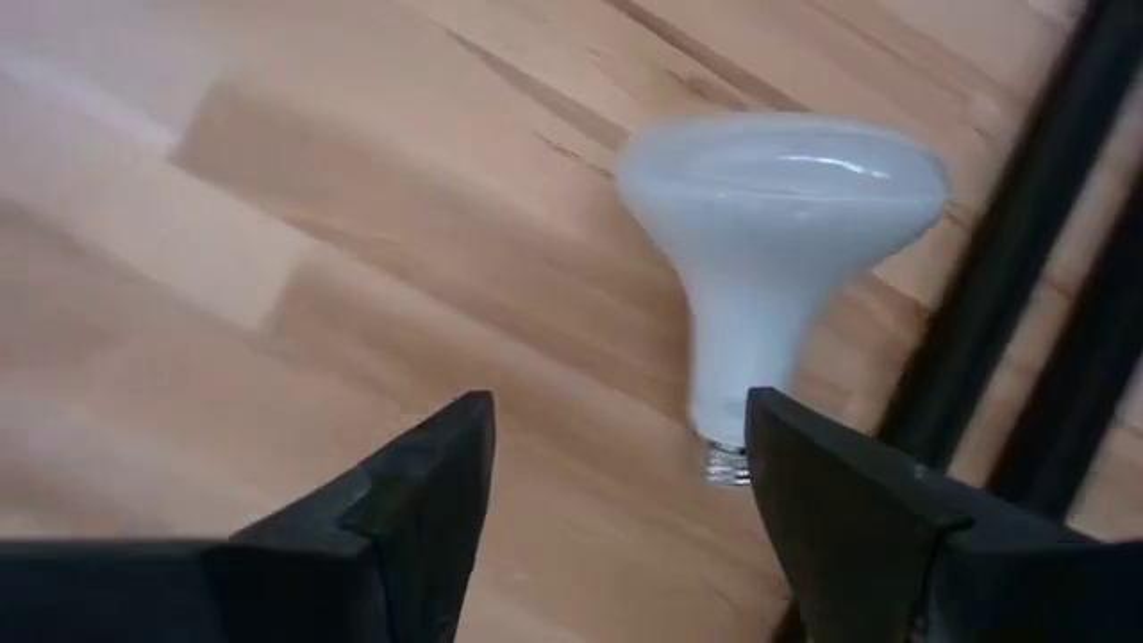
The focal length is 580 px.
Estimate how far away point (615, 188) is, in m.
0.213
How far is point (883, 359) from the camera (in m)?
0.222
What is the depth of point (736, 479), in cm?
20.9
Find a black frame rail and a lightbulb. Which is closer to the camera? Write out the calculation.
Black frame rail: at (1099, 318), depth ~ 21.3 cm
Lightbulb: at (768, 250), depth ~ 17.2 cm
Comparison: 17.2 < 21.3
Answer: lightbulb
